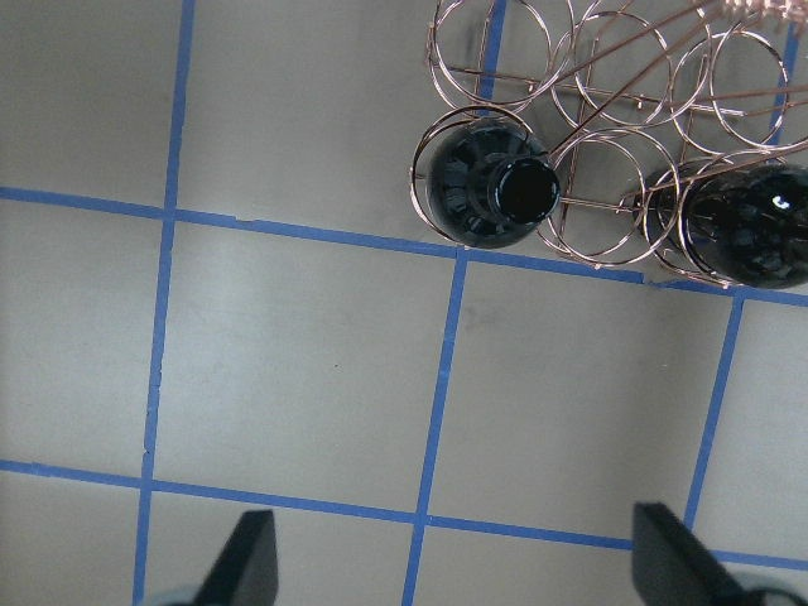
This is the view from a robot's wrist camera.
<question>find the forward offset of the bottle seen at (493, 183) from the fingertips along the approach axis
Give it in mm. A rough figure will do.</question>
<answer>Roughly 81 mm.</answer>
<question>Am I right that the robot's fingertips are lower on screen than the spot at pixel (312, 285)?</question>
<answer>Yes.</answer>
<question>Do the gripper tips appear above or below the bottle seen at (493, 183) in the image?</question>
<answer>Below.</answer>
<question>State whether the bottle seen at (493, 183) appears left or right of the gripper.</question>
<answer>Right.</answer>
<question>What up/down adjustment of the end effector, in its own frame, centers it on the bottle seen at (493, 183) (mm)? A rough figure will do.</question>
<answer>99 mm up.</answer>
